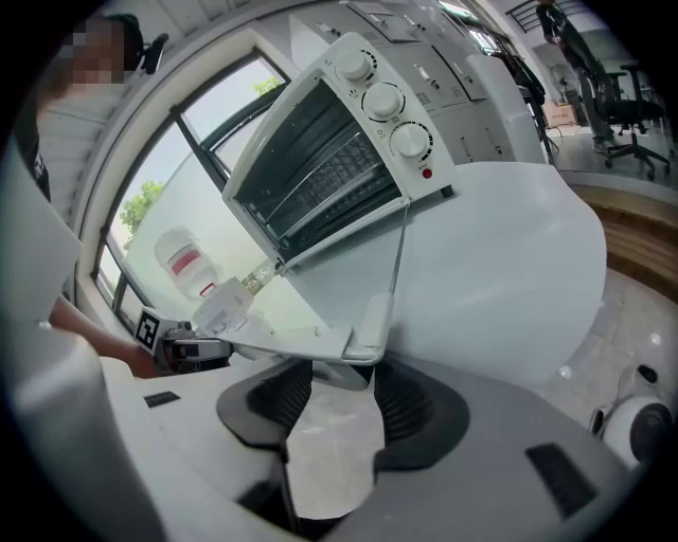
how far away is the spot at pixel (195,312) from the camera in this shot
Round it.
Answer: 74 cm
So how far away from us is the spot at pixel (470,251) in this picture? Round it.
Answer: 11 cm
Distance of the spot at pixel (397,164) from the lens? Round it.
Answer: 18 cm
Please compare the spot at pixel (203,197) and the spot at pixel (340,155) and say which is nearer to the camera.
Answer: the spot at pixel (340,155)
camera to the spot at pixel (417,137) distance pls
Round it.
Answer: 14 cm
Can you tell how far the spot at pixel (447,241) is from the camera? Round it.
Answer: 13 cm
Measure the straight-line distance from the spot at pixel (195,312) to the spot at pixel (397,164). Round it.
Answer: 117 cm
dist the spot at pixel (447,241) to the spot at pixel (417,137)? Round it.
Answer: 13 cm
